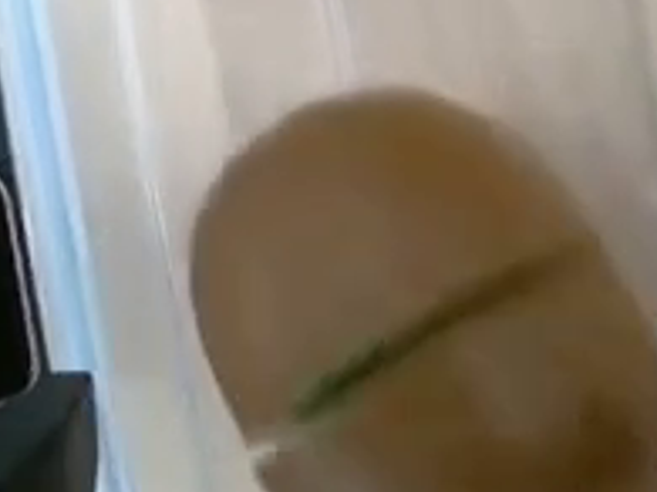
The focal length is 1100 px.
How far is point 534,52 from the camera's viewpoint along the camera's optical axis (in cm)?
15.6

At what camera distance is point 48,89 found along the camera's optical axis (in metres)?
0.191

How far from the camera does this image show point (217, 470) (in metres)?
0.186

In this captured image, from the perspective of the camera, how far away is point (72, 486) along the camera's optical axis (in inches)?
3.78

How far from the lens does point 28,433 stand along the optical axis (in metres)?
0.089

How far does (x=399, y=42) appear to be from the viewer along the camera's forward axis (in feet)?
0.543

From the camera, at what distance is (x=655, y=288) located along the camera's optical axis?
0.150m

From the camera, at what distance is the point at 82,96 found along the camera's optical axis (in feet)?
0.637

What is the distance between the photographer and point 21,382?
18.4cm

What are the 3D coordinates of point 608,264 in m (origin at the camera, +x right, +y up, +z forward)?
(0.037, -0.002, 0.146)

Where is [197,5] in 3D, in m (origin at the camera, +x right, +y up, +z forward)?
(-0.022, 0.040, 0.181)

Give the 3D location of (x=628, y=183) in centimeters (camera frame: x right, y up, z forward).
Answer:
(4.1, 0.9, 15.1)
